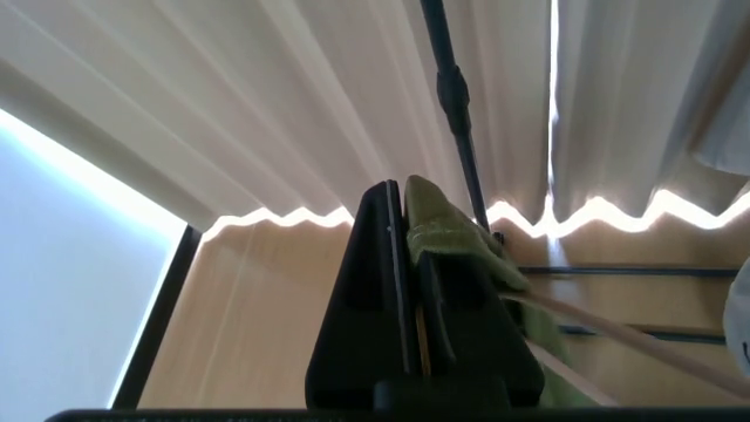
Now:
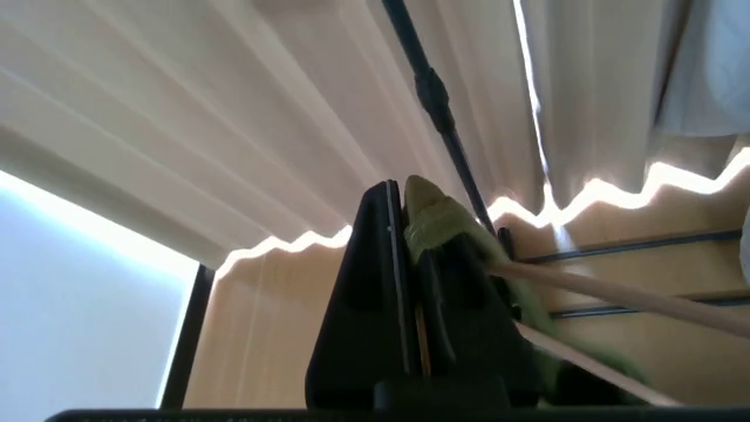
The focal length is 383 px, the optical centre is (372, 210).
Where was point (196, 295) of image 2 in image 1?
[180, 255]
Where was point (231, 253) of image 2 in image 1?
[220, 218]
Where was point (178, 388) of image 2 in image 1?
[151, 345]
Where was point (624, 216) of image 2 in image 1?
[620, 238]
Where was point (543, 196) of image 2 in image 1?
[543, 206]
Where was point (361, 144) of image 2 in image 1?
[368, 129]
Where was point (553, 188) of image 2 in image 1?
[555, 200]
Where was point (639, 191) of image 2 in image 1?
[640, 216]
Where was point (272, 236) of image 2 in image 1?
[264, 207]
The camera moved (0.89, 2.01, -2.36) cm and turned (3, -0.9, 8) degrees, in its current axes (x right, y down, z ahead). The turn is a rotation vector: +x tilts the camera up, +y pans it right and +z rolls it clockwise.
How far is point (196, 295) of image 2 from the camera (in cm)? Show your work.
Match in image 1: (180, 255)
Lens distortion: small
Without the rotation = (180, 255) rotated by (-3, 0.9, -8) degrees = (195, 301)
Parallax in y = 301 − 295 = 6 px, too small to triangulate
Depth by eye ≈ 158.4 cm
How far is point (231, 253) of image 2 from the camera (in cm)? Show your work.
Match in image 1: (220, 218)
Lens distortion: small
Without the rotation = (220, 218) rotated by (-3, 0.9, -8) degrees = (230, 259)
Parallax in y = 259 − 253 = 6 px, too small to triangulate
Depth by eye ≈ 163.5 cm
